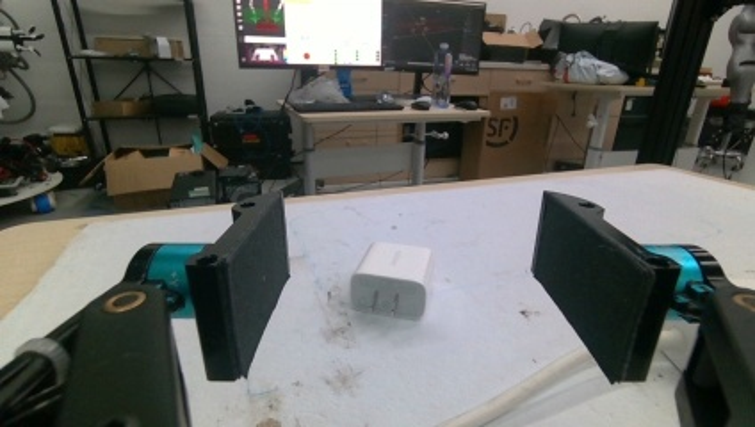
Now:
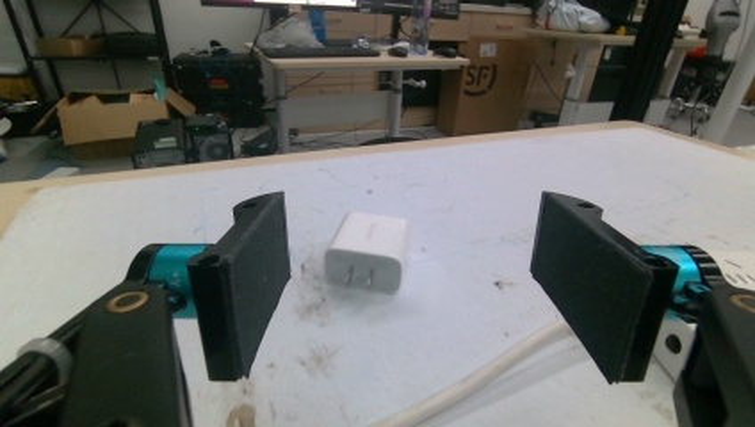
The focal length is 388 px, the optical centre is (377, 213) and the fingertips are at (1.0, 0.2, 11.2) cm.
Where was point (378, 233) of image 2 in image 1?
[402, 260]
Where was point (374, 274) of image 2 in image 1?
[399, 300]
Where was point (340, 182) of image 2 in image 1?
[366, 218]
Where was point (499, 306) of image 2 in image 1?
[526, 334]
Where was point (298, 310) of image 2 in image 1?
[324, 333]
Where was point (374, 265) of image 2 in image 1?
[398, 290]
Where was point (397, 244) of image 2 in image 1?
[422, 270]
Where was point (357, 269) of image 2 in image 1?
[382, 294]
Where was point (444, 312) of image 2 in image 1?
[469, 338]
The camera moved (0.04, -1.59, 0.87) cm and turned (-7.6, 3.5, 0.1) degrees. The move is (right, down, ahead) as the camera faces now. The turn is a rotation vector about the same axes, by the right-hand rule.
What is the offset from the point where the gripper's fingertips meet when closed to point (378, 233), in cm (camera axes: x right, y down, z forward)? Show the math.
Same point in image 1: (402, 260)
Lens distortion: small
Without the rotation = (402, 260) rotated by (7.6, -3.5, -0.1) degrees = (378, 208)
Disparity in y = 208 − 233 = -25 px
Pixels from centre = 208 − 213 = -5 px
Depth = (focal length × move down − pixels from centre × move ahead) / disparity = (388 × (-1.59) − (-5) × 0.87) / (-25) = (-616.92 − (-4.35)) / (-25) = -612.57 / (-25) = 24.5 cm
Right of the camera = (x − centre x) × depth / focal length = (378 − 377) × 24.5 / 388 = 0.1 cm
Down from the camera = (y − centre y) × depth / focal length = (233 − 213) × 24.5 / 388 = 1.3 cm
From the fingertips = (right, down, depth) − fingertips = (0.1, 1.3, 24.5) − (1.0, 0.2, 11.2) = (-0.9, 1.1, 13.3) cm
Between the fingers? no
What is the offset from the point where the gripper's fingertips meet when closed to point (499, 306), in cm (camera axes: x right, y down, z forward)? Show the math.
Same point in image 1: (526, 334)
Lens distortion: small
Without the rotation = (526, 334) rotated by (7.6, -3.5, -0.1) degrees = (495, 277)
Disparity in y = 277 − 306 = -29 px
Pixels from centre = 277 − 213 = 64 px
Depth = (focal length × move down − pixels from centre × move ahead) / disparity = (388 × (-1.59) − 64 × 0.87) / (-29) = (-616.92 − 55.68) / (-29) = -672.6 / (-29) = 23.2 cm
Right of the camera = (x − centre x) × depth / focal length = (499 − 377) × 23.2 / 388 = 7.3 cm
Down from the camera = (y − centre y) × depth / focal length = (306 − 213) × 23.2 / 388 = 5.6 cm
From the fingertips = (right, down, depth) − fingertips = (7.3, 5.6, 23.2) − (1.0, 0.2, 11.2) = (6.3, 5.4, 12.0) cm
Between the fingers? no
